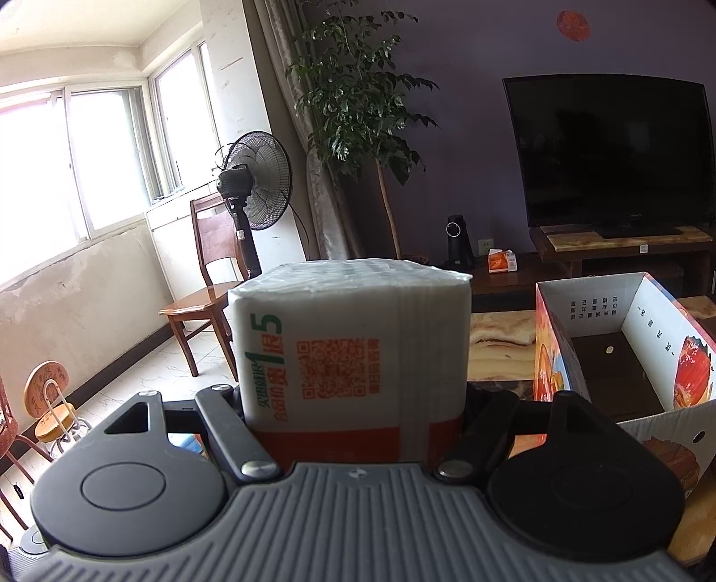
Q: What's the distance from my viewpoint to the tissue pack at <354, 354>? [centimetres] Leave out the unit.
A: 8.2
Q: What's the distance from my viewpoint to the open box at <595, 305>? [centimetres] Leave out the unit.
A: 45.3
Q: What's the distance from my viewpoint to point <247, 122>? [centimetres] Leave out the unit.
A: 138.4
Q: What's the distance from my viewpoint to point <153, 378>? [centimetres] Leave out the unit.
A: 185.7
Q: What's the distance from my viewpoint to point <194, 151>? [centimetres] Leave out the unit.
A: 216.4
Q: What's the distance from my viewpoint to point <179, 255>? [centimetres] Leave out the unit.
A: 222.7
